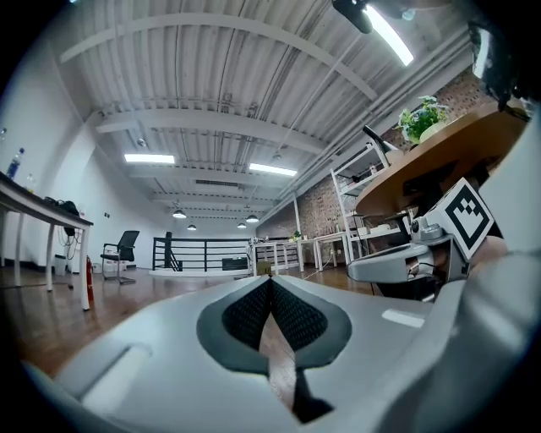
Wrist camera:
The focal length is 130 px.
Input: How far from the camera would you say pixel (325, 216) is?
Output: 329 cm.
Input: When you look at this picture and think about how far things are from the camera, which would you say is nearer, pixel (164, 189) or pixel (221, 173)?
Output: Pixel (221, 173).
Input: Give me the range from the camera to pixel (204, 104).
Output: 172 cm.
Input: For this image, determine the depth of pixel (193, 232).
Output: 566 cm.
Input: Farther one, pixel (172, 143) or pixel (298, 157)?
Output: Pixel (298, 157).
Input: How far from pixel (204, 104) is pixel (298, 157)?
Output: 260 cm.
Input: What's the straight distance from pixel (164, 189) over to pixel (172, 143)?
Output: 267 cm.
